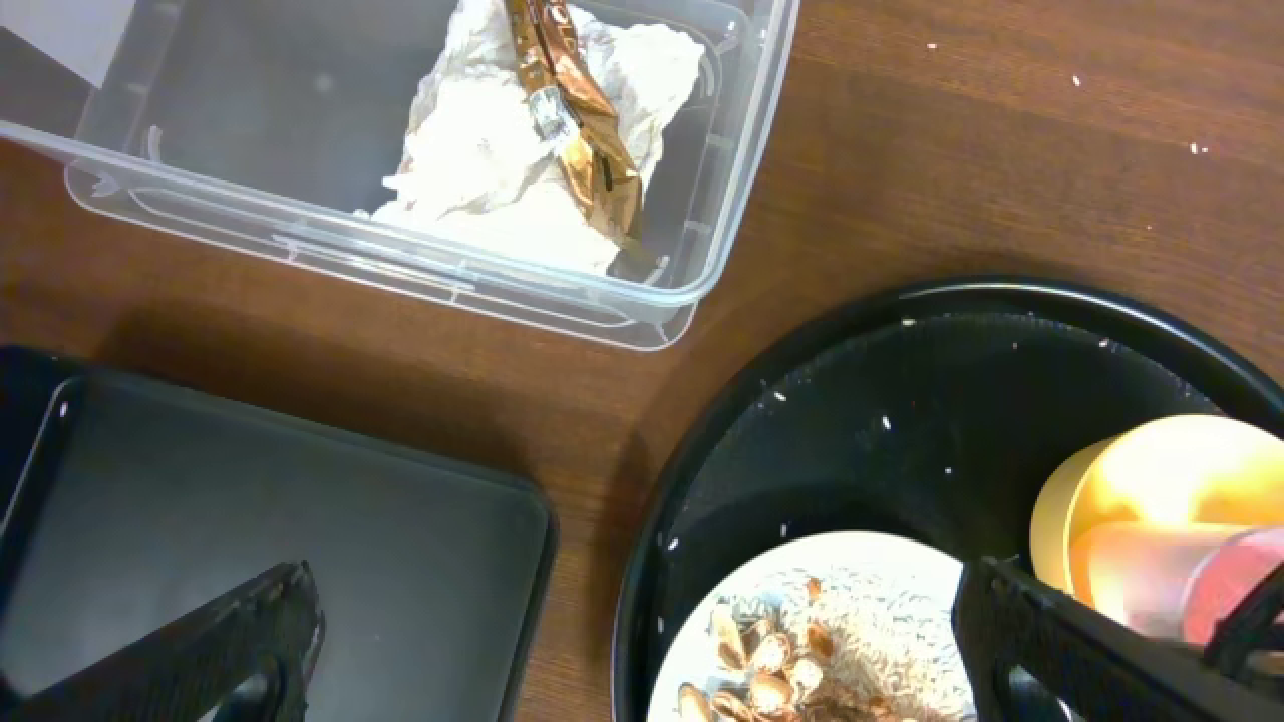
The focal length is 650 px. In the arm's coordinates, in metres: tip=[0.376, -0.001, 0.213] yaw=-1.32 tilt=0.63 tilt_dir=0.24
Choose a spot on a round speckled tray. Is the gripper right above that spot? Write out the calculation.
Round speckled tray: pixel (897, 424)
Spot straight below the gripper: (636, 511)
Error right in the image ≈ 0.128 m
Error up in the image ≈ 0.043 m
Image right, in the arm's axes = (cos(yaw), sin(yaw)) = (cos(-1.32), sin(-1.32)) = (0.248, -0.969)
Image up, in the arm's axes = (-sin(yaw), cos(yaw)) = (0.969, 0.248)
Move = error right × image right + error up × image up = 0.128 × (0.248, -0.969) + 0.043 × (0.969, 0.248) = (0.073, -0.113) m
Target = tip + move = (0.376, -0.001) + (0.073, -0.113) = (0.449, -0.114) m
Distance to move = √(0.073² + (-0.113)²) = 0.135 m
Lined up (within 0.02 m)? 0.135 ≥ 0.02, so no
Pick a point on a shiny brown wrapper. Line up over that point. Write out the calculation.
Shiny brown wrapper: pixel (572, 111)
Spot straight below the gripper: (636, 511)
Error right in the image ≈ -0.031 m
Error up in the image ≈ 0.180 m
Image right, in the arm's axes = (cos(yaw), sin(yaw)) = (cos(-1.32), sin(-1.32)) = (0.248, -0.969)
Image up, in the arm's axes = (-sin(yaw), cos(yaw)) = (0.969, 0.248)
Move = error right × image right + error up × image up = -0.031 × (0.248, -0.969) + 0.180 × (0.969, 0.248) = (0.167, 0.075) m
Target = tip + move = (0.376, -0.001) + (0.167, 0.075) = (0.543, 0.074) m
Distance to move = √(0.167² + 0.075²) = 0.183 m
Already lined up (within 0.02 m)? 0.183 ≥ 0.02, so no
